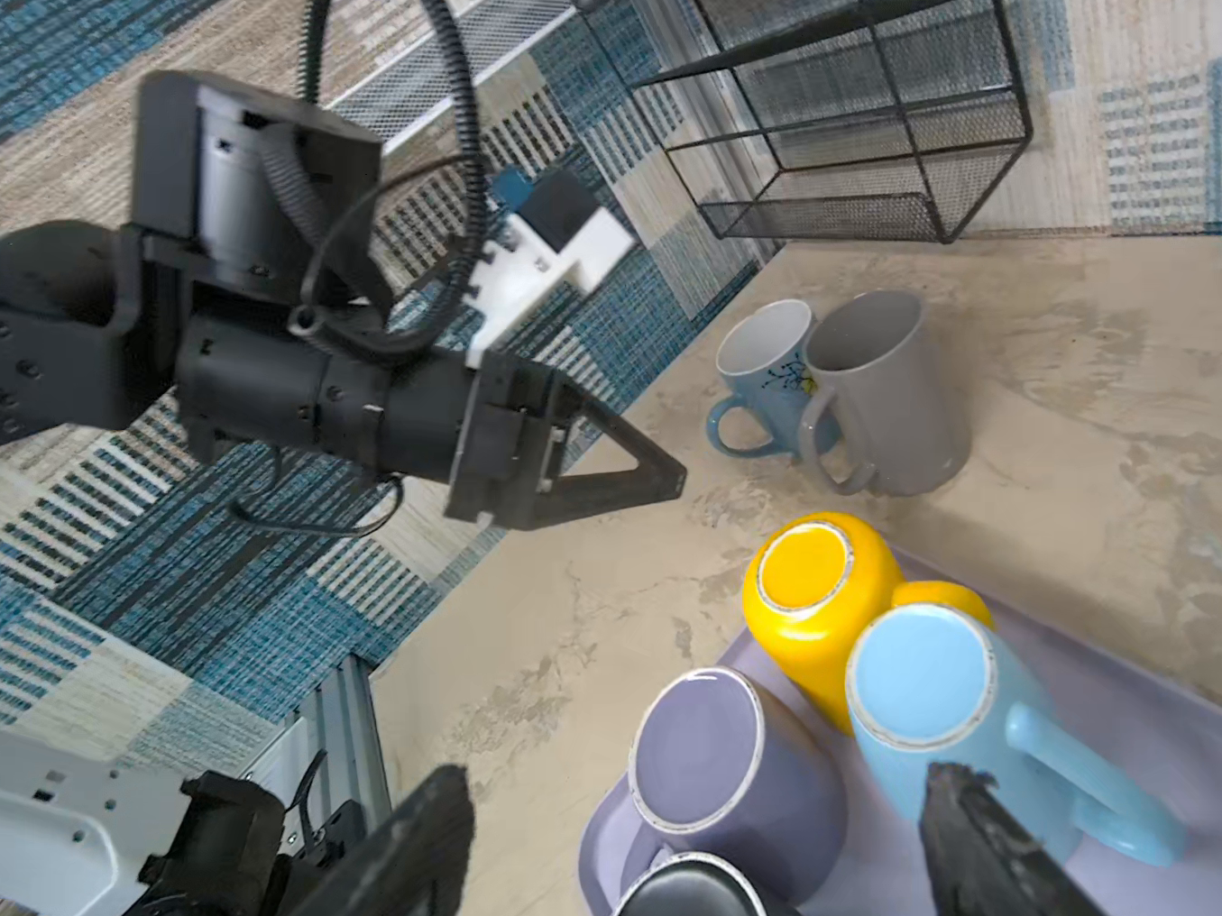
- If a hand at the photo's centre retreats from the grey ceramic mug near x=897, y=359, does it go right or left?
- left
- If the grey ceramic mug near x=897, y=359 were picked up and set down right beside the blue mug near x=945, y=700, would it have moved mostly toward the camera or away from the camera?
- toward the camera
